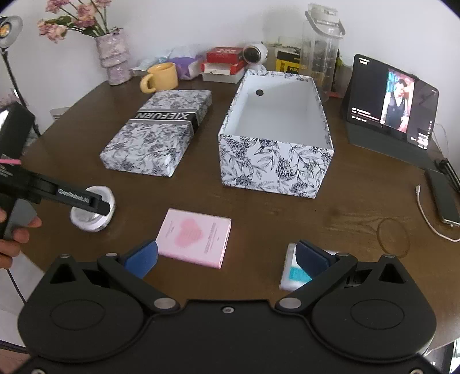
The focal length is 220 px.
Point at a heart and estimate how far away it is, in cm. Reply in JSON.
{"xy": [188, 232], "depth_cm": 27.8}
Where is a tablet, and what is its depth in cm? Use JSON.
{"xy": [394, 106], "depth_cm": 40.0}
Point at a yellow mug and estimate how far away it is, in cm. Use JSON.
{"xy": [159, 77], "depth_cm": 56.9}
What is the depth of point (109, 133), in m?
0.481
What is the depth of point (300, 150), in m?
0.259
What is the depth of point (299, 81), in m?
0.427
